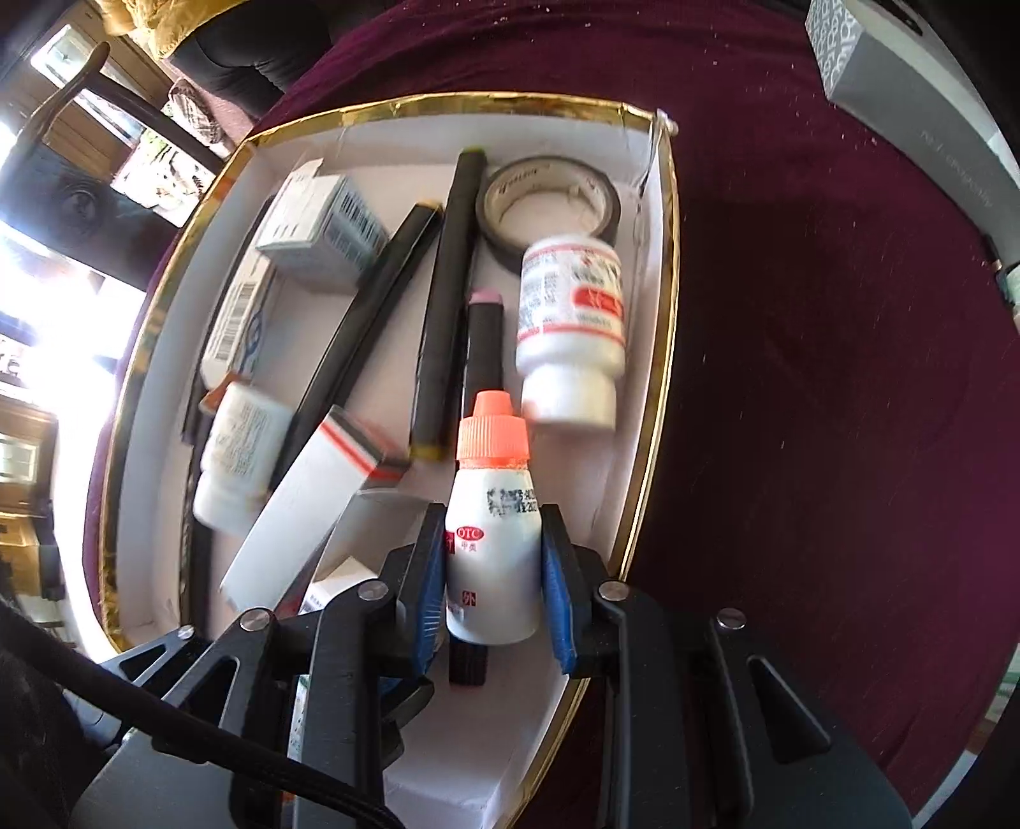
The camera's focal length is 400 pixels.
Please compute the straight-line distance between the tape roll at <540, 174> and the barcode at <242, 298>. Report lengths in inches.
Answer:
That's roughly 6 in.
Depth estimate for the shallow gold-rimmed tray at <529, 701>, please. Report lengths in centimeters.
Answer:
The shallow gold-rimmed tray at <529, 701> sits about 13 cm away.
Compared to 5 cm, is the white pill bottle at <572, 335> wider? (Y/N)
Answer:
N
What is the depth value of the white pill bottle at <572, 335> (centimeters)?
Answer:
I'd say 12 cm.
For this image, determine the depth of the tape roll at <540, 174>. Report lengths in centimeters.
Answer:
I'd say 16 cm.
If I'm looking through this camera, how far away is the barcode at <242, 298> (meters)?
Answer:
The barcode at <242, 298> sits about 0.16 m away.
